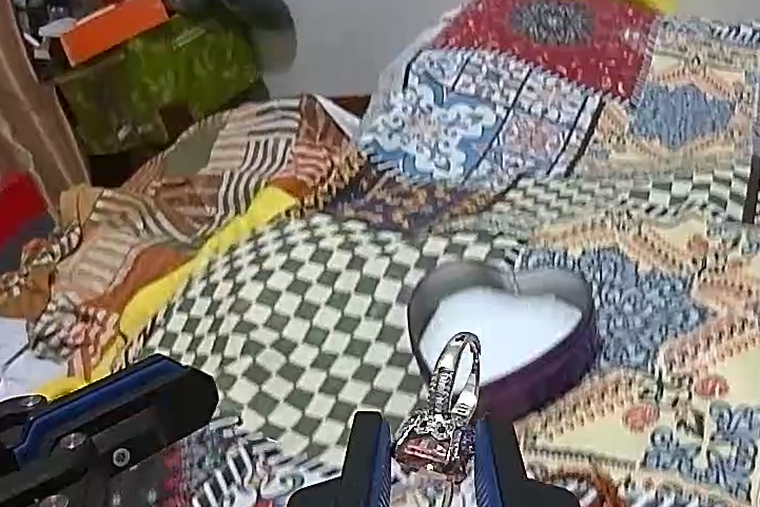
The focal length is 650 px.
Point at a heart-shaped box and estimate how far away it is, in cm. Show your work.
Location: (506, 343)
Edge pixels: (407, 335), (597, 351)
Size in the image = sqrt((597 - 407)^2 + (351 - 335)^2) = 191 px
True size: about 10.4 cm
Distance from the camera = focal length * true size / size in the image = 650 * 10.4 / 191 = 35.4 cm
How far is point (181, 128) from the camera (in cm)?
132.7
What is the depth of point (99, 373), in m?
0.687
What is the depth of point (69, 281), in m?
0.896
